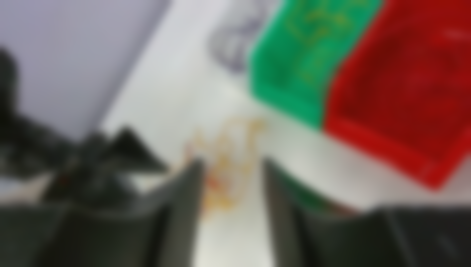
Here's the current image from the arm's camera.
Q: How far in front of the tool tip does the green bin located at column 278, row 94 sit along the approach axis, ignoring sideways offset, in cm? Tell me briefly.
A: Something like 15.8 cm.
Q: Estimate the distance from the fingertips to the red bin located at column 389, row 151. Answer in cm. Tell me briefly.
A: Estimated at 16.8 cm.
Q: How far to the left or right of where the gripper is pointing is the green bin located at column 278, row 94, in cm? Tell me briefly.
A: Approximately 6.0 cm right.
